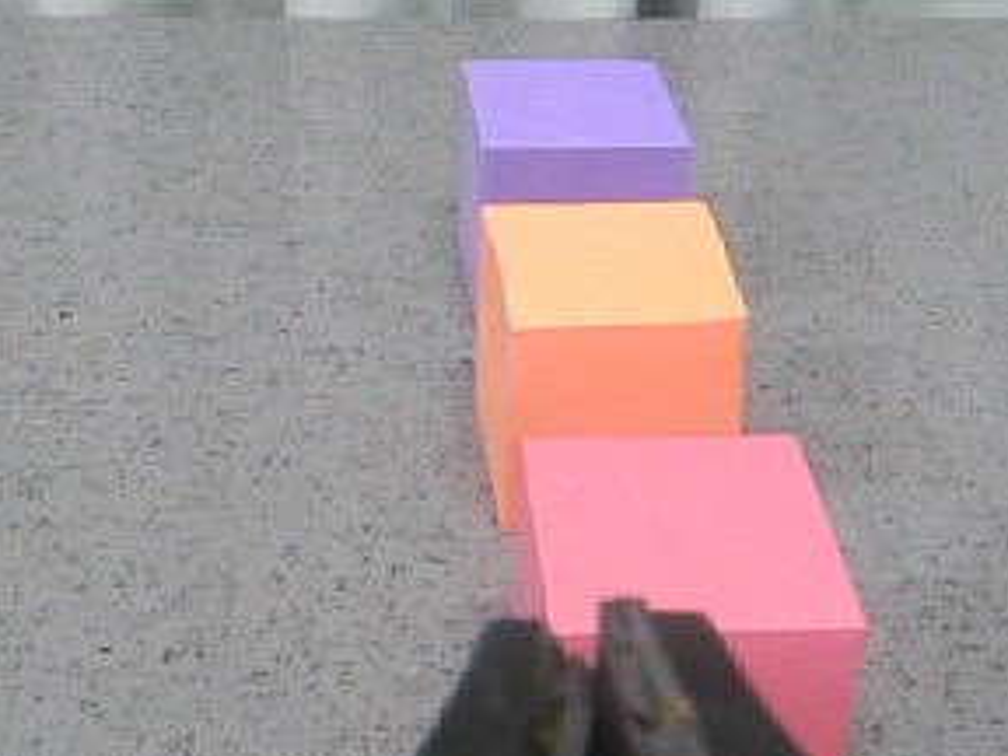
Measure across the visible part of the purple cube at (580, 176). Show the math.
Physical size ≈ 6.5 cm
Endpoints: (463, 176), (691, 176)
Apparent size = 691 - 463 = 228 px
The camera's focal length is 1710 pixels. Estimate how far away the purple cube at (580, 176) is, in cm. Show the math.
Depth = focal length · physical size / apparent size = 1710 · 6.5 / 228 = 48.8 cm
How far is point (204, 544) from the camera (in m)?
0.419
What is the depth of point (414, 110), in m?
0.630
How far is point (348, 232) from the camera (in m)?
0.551
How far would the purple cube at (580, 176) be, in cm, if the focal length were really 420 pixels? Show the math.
Depth = focal length · physical size / apparent size = 420 · 6.5 / 228 = 12.0 cm
